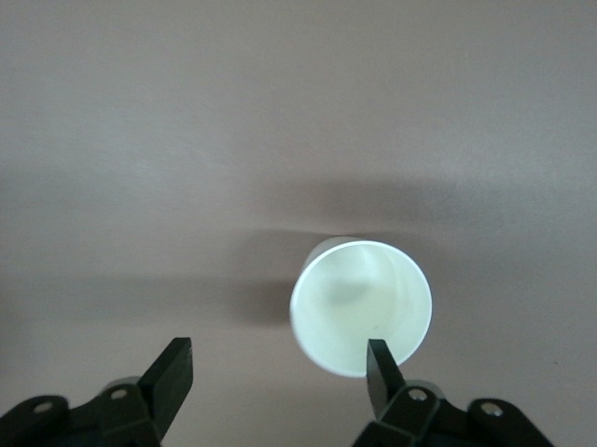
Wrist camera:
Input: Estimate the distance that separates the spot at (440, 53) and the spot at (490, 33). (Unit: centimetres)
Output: 4.0 cm.
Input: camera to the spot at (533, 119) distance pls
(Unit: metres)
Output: 0.276 m.
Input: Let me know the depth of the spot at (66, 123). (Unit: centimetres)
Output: 25.4 cm.
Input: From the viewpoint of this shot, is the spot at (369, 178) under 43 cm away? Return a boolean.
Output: True
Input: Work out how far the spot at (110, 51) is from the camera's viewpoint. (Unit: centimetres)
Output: 25.0 cm.
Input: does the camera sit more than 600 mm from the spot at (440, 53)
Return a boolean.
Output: False
